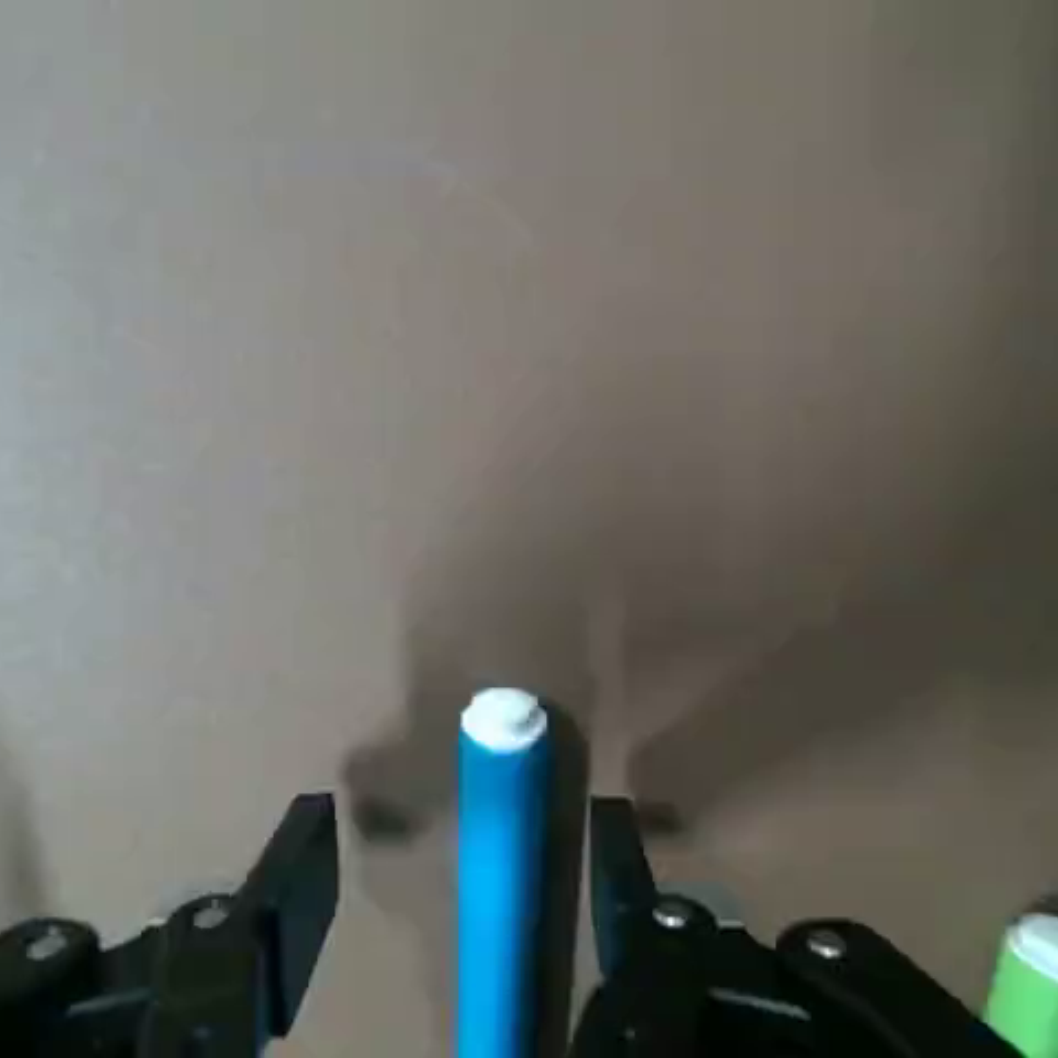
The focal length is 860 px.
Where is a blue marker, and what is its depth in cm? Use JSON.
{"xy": [503, 748], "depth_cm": 14.1}
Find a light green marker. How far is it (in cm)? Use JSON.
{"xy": [1048, 970], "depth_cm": 16.3}
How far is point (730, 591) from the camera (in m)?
0.150
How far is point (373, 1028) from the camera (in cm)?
17.7
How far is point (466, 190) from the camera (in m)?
0.129
